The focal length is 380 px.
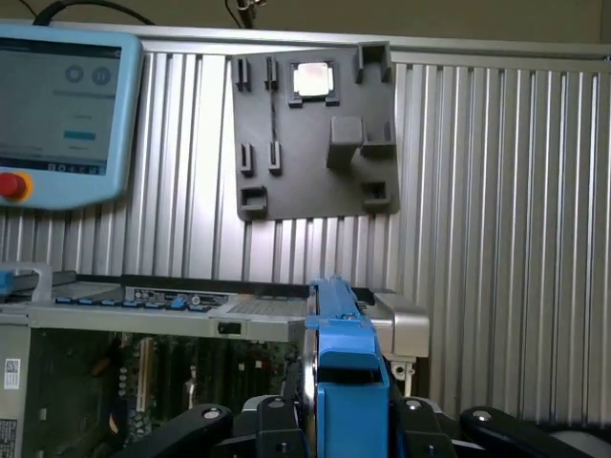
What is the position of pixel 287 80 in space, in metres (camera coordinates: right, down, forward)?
(-0.022, -0.196, 0.480)

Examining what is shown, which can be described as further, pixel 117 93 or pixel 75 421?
pixel 117 93

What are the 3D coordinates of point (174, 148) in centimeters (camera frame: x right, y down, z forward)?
(-17.0, -11.1, 48.7)

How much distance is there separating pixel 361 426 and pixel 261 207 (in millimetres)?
361

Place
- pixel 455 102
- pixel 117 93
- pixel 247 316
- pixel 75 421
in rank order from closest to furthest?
pixel 247 316
pixel 75 421
pixel 117 93
pixel 455 102

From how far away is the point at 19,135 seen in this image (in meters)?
0.460

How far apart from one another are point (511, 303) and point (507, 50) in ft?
1.082

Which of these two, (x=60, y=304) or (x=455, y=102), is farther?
(x=455, y=102)

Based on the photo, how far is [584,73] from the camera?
1.590ft

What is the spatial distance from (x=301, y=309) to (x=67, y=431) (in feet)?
0.878

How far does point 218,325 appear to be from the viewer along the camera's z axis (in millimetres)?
314

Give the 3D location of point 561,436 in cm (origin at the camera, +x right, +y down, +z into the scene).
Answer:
(31.4, 24.9, 45.4)

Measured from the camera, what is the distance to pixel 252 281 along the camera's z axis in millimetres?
478

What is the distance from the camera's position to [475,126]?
0.482 meters

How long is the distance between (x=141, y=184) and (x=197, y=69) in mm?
169

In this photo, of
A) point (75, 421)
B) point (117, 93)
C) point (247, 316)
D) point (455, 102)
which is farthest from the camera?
point (455, 102)

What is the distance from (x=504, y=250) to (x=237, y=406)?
388 millimetres

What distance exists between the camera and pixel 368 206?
0.447m

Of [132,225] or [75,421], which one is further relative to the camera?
[132,225]

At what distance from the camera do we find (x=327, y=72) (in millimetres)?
469

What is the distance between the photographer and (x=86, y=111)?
1.504 ft

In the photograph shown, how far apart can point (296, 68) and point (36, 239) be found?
0.403 meters

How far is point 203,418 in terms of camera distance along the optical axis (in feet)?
0.304
